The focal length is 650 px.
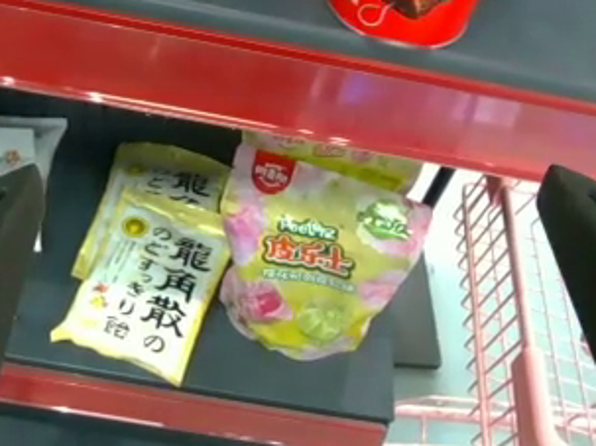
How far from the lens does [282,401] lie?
0.620 m

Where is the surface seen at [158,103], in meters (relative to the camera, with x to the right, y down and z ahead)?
(-0.062, -0.053, 0.280)

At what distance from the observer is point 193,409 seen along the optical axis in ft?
2.008

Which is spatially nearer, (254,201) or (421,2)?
(421,2)

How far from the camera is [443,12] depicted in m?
0.266

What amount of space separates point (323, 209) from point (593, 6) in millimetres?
263

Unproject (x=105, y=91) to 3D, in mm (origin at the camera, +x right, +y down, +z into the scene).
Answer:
(-85, -58, 277)

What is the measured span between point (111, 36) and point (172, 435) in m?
0.816

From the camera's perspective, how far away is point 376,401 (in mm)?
643

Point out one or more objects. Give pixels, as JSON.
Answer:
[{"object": "pink wire cart", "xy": [532, 395]}]

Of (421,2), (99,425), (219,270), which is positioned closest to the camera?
(421,2)

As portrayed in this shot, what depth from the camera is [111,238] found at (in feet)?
2.124

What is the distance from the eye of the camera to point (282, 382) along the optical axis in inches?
24.84

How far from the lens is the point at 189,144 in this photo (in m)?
0.754

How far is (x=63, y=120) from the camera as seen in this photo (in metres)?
0.730

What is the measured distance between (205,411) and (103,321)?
5.14 inches

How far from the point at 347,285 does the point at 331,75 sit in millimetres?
318

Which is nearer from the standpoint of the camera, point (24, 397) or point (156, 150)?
point (24, 397)
